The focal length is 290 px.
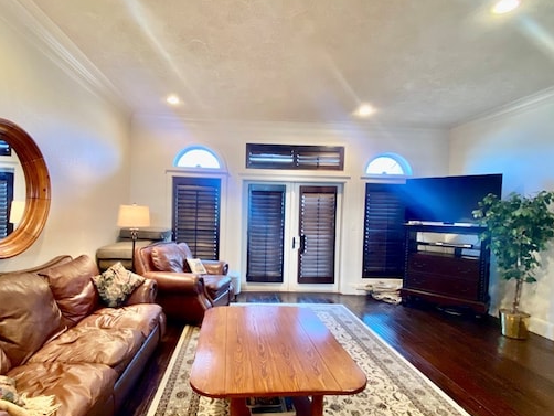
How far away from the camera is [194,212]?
4.78m

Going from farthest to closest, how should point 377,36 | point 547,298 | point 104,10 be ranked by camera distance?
point 547,298 → point 377,36 → point 104,10

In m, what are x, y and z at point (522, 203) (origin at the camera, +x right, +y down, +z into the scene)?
(2.86, -0.04, 3.65)

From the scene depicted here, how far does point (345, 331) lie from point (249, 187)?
109 inches

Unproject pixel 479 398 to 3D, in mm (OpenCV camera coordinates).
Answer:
(1537, 1467, 2290)

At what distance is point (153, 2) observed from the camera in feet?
6.79

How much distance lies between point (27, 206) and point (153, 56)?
1789 mm

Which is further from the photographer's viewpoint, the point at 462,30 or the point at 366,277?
the point at 366,277

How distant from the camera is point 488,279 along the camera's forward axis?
3990 millimetres

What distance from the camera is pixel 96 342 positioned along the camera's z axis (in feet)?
6.12

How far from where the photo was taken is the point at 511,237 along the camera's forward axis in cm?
364

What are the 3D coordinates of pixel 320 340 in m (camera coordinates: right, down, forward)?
(0.30, 0.94, 2.05)

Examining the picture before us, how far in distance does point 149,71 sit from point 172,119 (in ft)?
5.19

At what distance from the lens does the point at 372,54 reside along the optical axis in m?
2.80

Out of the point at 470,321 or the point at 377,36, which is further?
the point at 470,321

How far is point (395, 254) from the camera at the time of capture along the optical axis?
17.3ft

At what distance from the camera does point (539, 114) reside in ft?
12.8

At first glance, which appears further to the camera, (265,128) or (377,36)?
(265,128)

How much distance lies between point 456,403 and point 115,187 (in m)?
4.41

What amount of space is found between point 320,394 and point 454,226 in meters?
3.60

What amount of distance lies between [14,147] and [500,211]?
5.00 metres

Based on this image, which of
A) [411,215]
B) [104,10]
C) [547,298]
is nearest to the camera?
[104,10]

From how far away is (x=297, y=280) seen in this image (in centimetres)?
514
